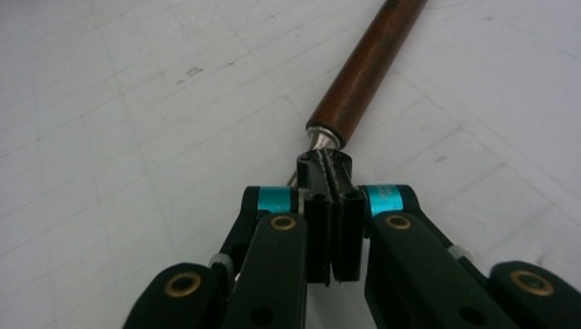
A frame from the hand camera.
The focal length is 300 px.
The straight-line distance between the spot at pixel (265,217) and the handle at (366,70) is 6.8 cm.
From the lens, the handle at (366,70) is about 10.8 cm away.
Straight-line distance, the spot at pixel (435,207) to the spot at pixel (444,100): 4.7 cm.
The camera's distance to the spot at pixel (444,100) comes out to 11.9 cm.
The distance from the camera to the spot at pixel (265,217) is 7.2 cm.
